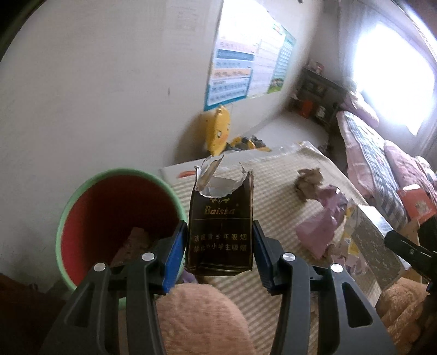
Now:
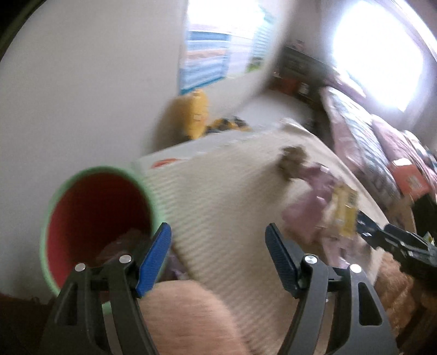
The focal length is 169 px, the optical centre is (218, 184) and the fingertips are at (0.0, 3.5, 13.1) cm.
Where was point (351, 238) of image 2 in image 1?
[358, 257]
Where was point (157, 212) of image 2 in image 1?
[184, 217]
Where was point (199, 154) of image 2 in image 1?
[222, 170]
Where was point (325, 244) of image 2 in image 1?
[334, 261]
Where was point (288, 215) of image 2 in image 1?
[301, 231]
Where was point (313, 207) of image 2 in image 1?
[324, 226]
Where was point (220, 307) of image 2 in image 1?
[235, 310]
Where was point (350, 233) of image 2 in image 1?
[357, 251]
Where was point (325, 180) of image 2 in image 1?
[337, 201]
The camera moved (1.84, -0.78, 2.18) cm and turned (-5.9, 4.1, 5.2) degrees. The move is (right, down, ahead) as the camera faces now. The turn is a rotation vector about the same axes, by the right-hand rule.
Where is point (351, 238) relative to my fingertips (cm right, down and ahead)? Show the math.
Same point in image 1: (358, 257)
Lens distortion: too large to triangulate
Estimated depth ≈ 22.5 cm
Right of the camera ≈ 24.5 cm
Down from the camera ≈ 10.0 cm
Offset = (right, down, depth) - fingertips = (24.5, 10.0, 22.5) - (0.0, 3.5, 13.1) = (24.5, 6.5, 9.4) cm
Is that point where the fingertips would close? no
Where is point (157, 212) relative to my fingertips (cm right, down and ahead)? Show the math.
Same point in image 1: (184, 217)
Lens distortion: too large to triangulate
Estimated depth ≈ 21.6 cm
Right of the camera ≈ -8.4 cm
Down from the camera ≈ 3.8 cm
Offset = (right, down, depth) - fingertips = (-8.4, 3.8, 21.6) - (0.0, 3.5, 13.1) = (-8.4, 0.3, 8.5) cm
Is that point where the fingertips would close? no
